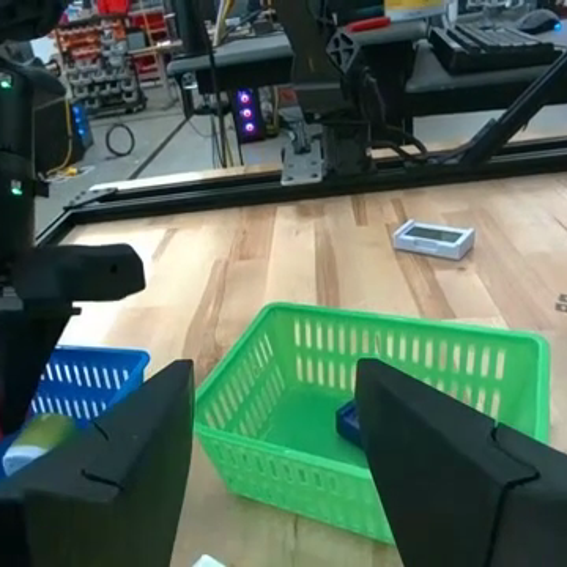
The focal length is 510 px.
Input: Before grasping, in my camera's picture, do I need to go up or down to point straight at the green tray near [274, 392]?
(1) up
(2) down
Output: 2
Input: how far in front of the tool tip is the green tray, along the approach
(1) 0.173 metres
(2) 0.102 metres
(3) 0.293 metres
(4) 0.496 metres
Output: 1
